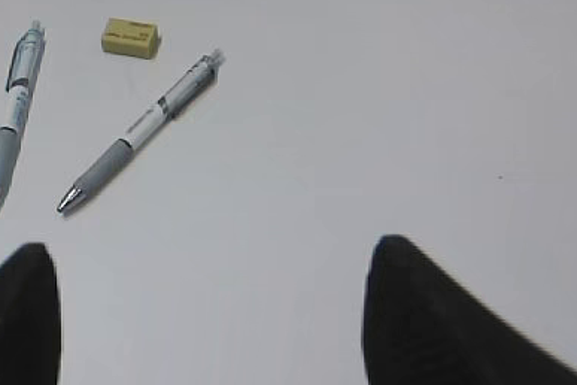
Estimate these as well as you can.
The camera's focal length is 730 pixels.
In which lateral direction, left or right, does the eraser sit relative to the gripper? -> Left
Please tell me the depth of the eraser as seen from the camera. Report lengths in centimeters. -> ~46.3 cm
